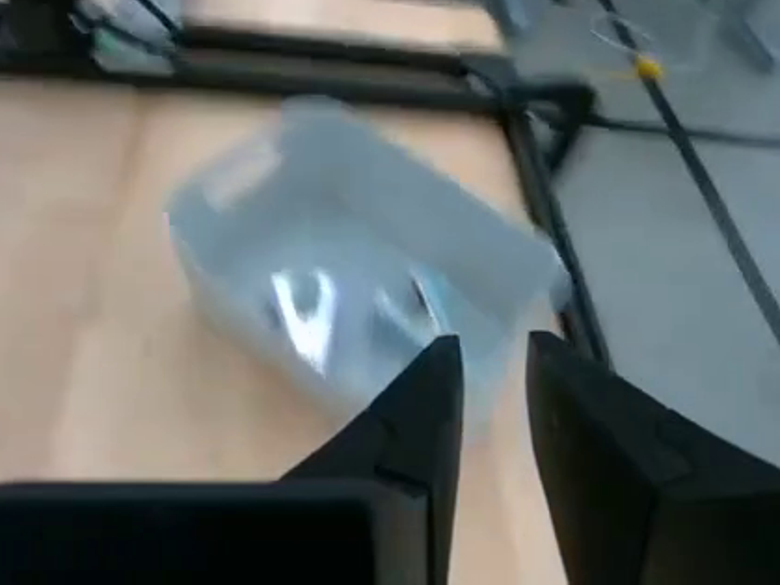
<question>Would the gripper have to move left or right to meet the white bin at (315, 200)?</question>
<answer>left</answer>
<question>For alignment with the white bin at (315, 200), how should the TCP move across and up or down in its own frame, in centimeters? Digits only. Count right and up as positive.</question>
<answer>[-9.4, -5.9]</answer>
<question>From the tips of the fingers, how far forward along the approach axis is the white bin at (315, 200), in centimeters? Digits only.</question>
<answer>31.8</answer>
